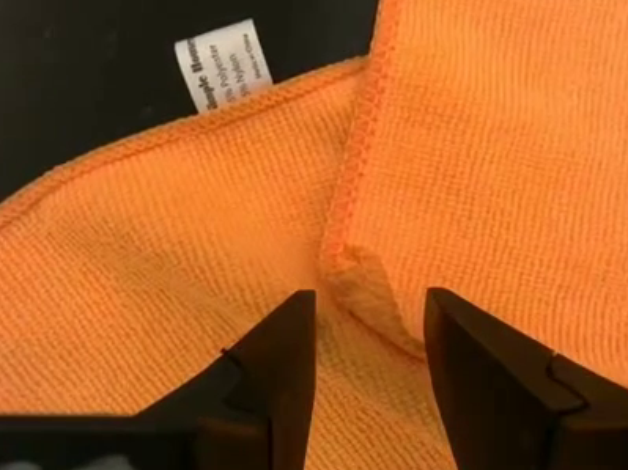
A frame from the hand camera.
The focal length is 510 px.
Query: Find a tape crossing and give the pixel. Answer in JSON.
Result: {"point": null}
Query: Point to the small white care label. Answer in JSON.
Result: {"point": [217, 69]}
